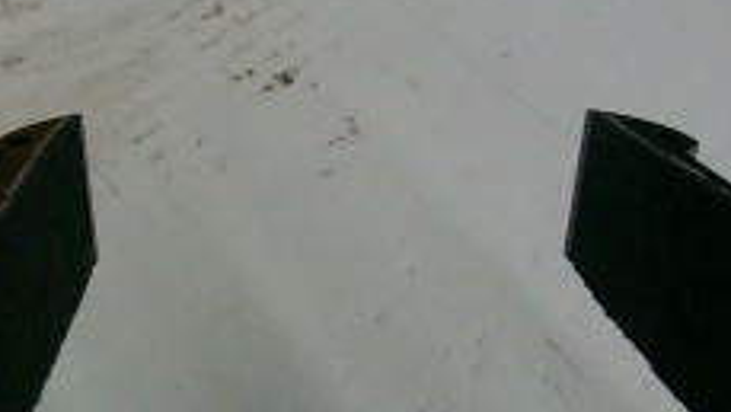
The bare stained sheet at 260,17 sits 26.7 centimetres from the camera.
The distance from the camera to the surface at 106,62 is 24.7 centimetres.
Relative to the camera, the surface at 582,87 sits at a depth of 26.3 centimetres.
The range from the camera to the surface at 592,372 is 20.5 centimetres.
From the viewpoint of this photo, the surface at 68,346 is 19.0 centimetres away.
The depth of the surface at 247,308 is 20.3 centimetres.
